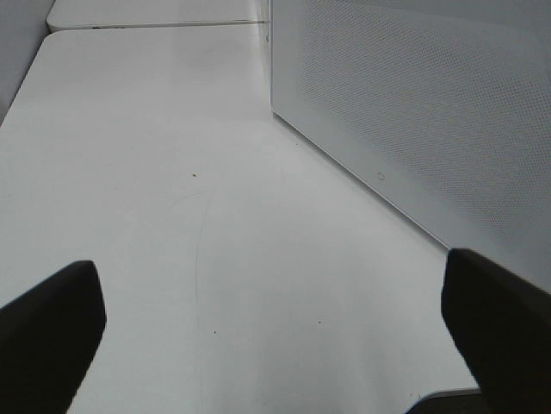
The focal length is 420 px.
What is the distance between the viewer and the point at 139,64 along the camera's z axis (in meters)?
0.621

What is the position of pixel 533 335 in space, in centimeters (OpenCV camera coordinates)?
(5.1, 2.9, 8.5)

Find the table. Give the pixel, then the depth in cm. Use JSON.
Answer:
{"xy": [173, 216], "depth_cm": 44.3}

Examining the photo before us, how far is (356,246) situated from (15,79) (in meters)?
0.507

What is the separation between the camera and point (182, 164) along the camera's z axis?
1.612ft

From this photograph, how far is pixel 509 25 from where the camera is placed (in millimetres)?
263

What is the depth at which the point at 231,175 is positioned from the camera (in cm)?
47.9

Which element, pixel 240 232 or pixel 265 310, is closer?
pixel 265 310

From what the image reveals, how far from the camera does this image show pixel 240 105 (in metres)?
0.558

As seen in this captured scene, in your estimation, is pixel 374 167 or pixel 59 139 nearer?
pixel 374 167

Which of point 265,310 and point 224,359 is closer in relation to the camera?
point 224,359

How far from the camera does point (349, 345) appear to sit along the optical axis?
35.5 centimetres

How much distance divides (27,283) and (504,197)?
16.35 inches

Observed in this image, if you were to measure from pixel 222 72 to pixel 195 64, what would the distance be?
4.7 cm

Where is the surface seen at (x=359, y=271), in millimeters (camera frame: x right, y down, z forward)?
(80, 78, 399)

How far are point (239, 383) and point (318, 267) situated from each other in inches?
4.83

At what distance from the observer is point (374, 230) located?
0.428 metres

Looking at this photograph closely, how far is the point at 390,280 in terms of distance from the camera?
392 millimetres
